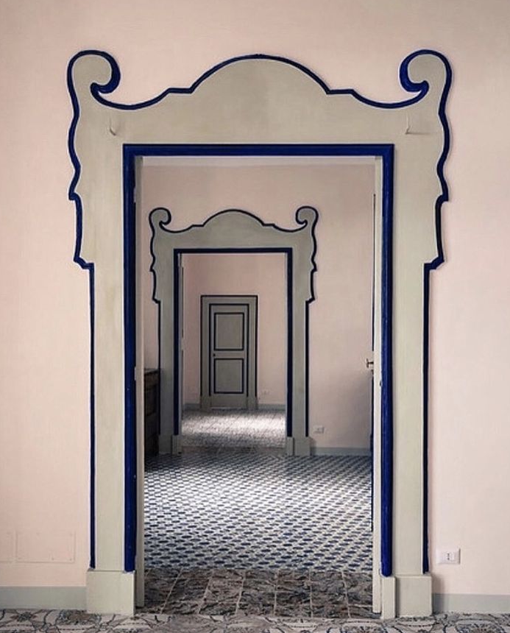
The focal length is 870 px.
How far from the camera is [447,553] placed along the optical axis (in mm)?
4435

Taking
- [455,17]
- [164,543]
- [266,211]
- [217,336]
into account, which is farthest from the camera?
[217,336]

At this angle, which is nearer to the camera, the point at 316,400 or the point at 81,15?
the point at 81,15

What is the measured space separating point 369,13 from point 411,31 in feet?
0.75

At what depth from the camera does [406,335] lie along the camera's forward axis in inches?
174

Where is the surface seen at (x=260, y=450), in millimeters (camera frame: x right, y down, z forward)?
(60, 1545, 10087)

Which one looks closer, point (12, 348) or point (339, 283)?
point (12, 348)

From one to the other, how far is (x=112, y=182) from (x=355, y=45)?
1.40 meters

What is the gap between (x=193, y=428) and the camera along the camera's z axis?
476 inches

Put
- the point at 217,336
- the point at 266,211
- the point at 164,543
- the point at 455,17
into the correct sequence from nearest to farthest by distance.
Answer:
1. the point at 455,17
2. the point at 164,543
3. the point at 266,211
4. the point at 217,336

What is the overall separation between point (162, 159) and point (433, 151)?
329 centimetres

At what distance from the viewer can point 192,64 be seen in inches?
172

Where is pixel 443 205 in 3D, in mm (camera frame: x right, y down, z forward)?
(950, -559, 4399)

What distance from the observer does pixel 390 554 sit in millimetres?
4408

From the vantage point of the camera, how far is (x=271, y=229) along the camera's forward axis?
30.5ft

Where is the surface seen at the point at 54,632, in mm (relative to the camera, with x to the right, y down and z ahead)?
(-957, 1511, 4167)

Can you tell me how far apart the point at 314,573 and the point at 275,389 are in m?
9.63

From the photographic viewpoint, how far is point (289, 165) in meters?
9.34

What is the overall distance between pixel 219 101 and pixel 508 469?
237cm

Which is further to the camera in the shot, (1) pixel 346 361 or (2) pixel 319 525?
(1) pixel 346 361

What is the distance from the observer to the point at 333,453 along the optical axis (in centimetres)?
950

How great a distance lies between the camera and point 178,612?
14.8ft

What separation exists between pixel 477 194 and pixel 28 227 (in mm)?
2281
